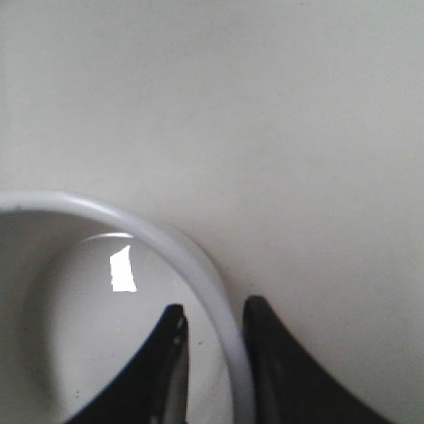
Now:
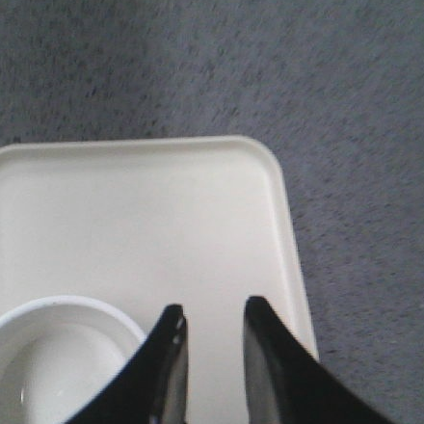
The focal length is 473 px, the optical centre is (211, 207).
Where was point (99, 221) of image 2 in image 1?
[154, 65]
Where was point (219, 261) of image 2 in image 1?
[353, 134]
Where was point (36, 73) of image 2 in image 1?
out of view
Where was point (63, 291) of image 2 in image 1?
[99, 176]
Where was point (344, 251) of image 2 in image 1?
out of view
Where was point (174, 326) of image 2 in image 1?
on the gripper
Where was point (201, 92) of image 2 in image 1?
out of view
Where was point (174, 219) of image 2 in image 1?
[278, 62]
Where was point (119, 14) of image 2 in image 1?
out of view
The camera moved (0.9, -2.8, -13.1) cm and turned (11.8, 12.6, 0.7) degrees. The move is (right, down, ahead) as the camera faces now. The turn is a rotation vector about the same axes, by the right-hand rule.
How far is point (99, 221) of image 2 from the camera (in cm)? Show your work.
Same point in image 1: (154, 65)
Lens distortion: small
With the camera's turn undone = (154, 65) rotated by (-11.8, -12.6, -0.7) degrees = (47, 164)
Parallax in y = 164 - 221 = -57 px
Pixels from centre = 164 - 207 = -43 px
Depth = (focal length · move down - pixels from centre · move ahead) / parallax = (473 · (-2.8) - (-43) · (-13.1)) / (-57) = (-1324.4 - 563.3) / (-57) = -1887.7 / (-57) = 33.1 cm
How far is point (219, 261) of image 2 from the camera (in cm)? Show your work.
Same point in image 1: (353, 134)
Lens distortion: small
With the camera's turn undone = (353, 134) rotated by (-11.8, -12.6, -0.7) degrees = (244, 232)
Parallax in y = 232 - 261 = -29 px
Pixels from centre = 232 - 207 = 25 px
Depth = (focal length · move down - pixels from centre · move ahead) / parallax = (473 · (-2.8) - 25 · (-13.1)) / (-29) = (-1324.4 - (-327.5)) / (-29) = -996.9 / (-29) = 34.4 cm
